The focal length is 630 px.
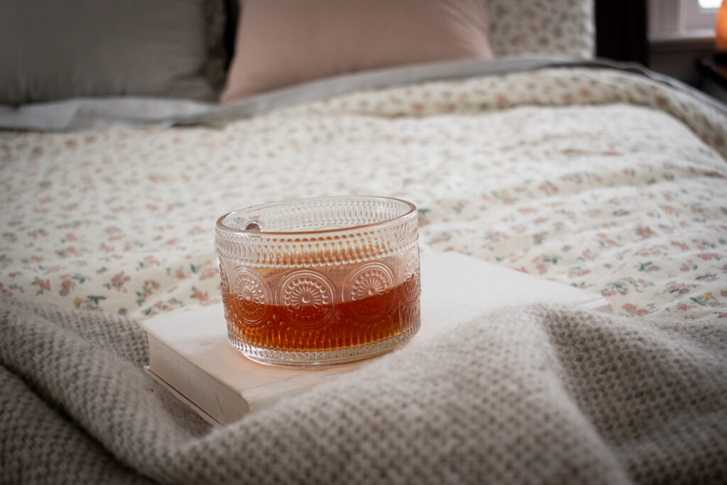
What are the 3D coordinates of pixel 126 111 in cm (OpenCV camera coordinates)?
(-72, -40, 192)

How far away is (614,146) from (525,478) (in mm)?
1084

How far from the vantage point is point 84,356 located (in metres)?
0.47

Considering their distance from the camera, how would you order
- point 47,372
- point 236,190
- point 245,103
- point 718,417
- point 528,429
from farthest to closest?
1. point 245,103
2. point 236,190
3. point 47,372
4. point 718,417
5. point 528,429

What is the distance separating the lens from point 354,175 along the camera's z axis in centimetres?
124

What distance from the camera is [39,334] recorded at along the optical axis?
0.49m

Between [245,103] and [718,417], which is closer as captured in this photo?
[718,417]

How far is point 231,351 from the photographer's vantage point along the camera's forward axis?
1.63 feet

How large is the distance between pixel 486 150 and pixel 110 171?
841 millimetres

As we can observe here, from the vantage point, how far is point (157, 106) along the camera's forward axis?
1954mm

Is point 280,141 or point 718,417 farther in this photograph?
point 280,141

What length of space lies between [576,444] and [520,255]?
1.74ft

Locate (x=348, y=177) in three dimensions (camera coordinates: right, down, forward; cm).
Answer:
(-3, -13, 123)

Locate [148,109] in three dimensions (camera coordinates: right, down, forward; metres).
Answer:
(-0.66, -0.41, 1.94)

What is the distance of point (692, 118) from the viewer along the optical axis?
1591 millimetres

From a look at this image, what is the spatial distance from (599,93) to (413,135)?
1.73ft

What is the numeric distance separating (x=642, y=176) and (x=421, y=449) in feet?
3.01

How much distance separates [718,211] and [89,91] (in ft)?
6.16

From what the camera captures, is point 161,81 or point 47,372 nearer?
point 47,372

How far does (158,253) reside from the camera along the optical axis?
0.88 metres

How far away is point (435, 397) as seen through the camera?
1.16 feet

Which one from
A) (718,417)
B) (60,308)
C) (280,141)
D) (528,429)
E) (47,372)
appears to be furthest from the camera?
(280,141)

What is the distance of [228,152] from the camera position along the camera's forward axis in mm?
1529
